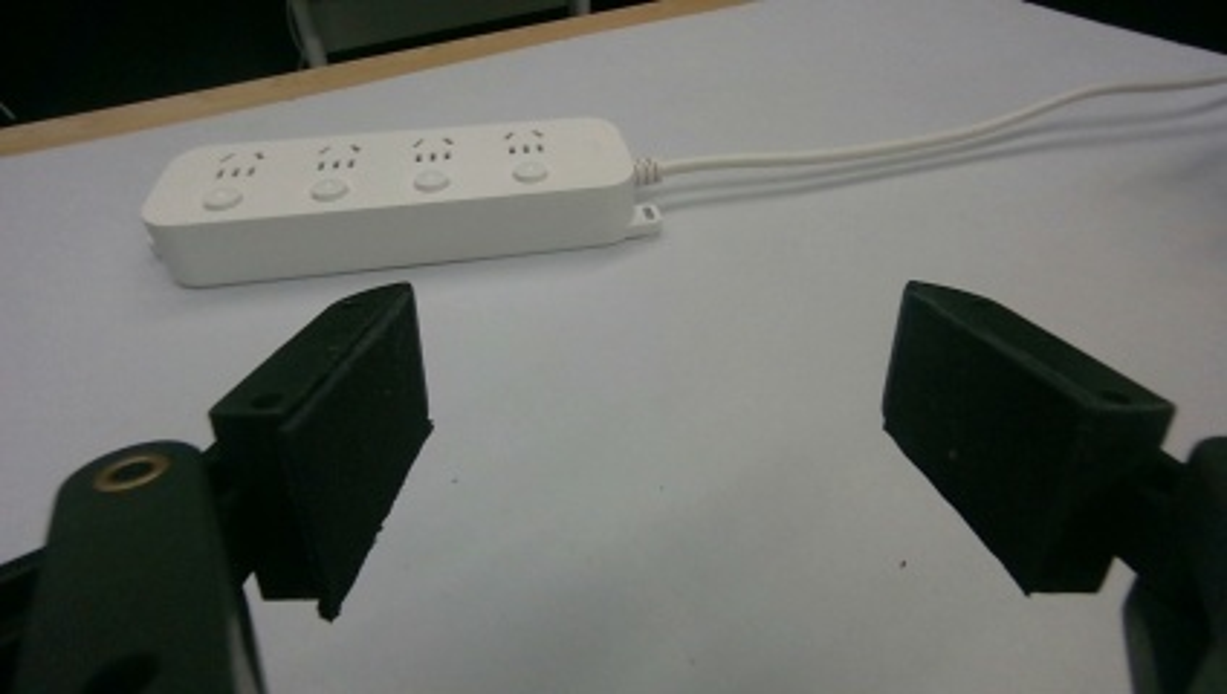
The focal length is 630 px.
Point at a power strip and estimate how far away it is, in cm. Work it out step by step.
Location: (322, 206)
Opposite edges: (146, 222), (633, 173)
Size in the image = √((633 - 146)² + (222 - 173)²) = 489 px
True size ≈ 19.5 cm
Distance from the camera = focal length × true size / size in the image = 630 × 19.5 / 489 = 25.1 cm
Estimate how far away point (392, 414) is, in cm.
9.2
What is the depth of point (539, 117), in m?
0.386
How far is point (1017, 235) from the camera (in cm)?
30.0
